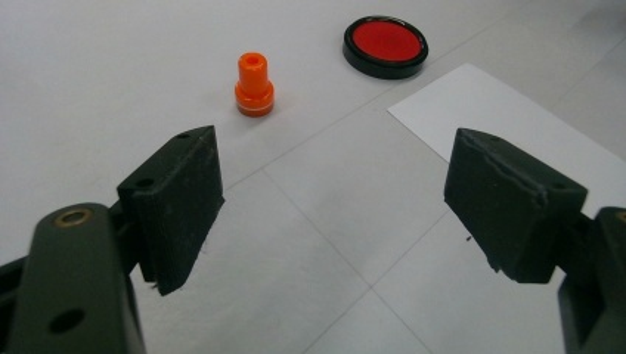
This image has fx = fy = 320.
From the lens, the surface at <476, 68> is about 11 inches away.
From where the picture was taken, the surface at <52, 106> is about 8 inches away.
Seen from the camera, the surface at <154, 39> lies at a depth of 10 inches.
